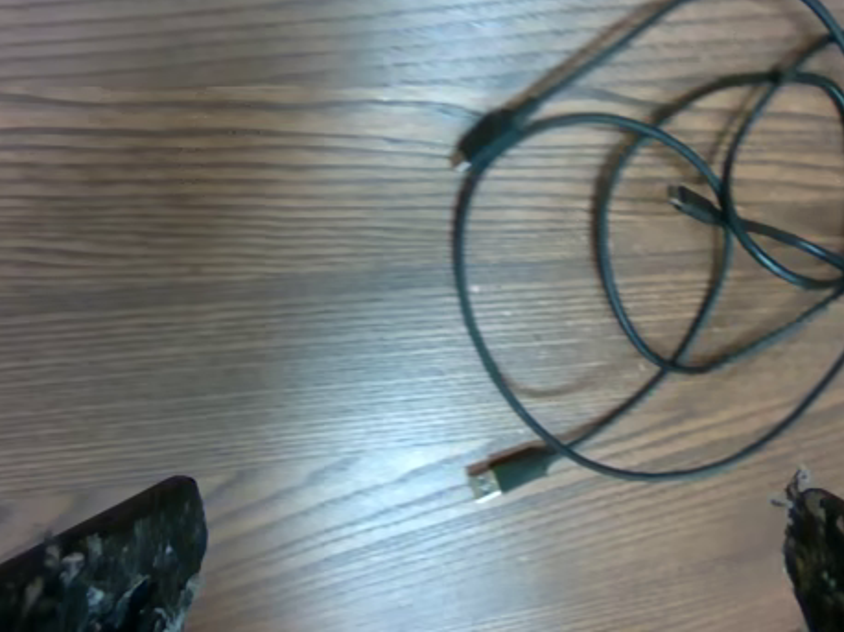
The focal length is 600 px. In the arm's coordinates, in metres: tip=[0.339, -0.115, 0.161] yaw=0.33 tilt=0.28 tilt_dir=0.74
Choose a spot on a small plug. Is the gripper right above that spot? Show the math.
Small plug: pixel (520, 467)
Where the gripper would land: (398, 246)
Gap right in the picture ≈ 0.054 m
Gap up in the picture ≈ -0.116 m
Picture right, in the arm's axes = (cos(yaw), sin(yaw)) = (cos(0.33), sin(0.33)) = (0.946, 0.324)
Picture up, in the arm's axes = (-sin(yaw), cos(yaw)) = (-0.324, 0.946)
Move = gap right × picture right + gap up × picture up = 0.054 × (0.946, 0.324) + (-0.116) × (-0.324, 0.946) = (0.089, -0.092) m
New position = tip + move = (0.339, -0.115) + (0.089, -0.092) = (0.428, -0.207) m
Distance to move = √(0.089² + (-0.092)²) = 0.128 m
Lined up (within 0.02 m)? 0.128 ≥ 0.02, so no
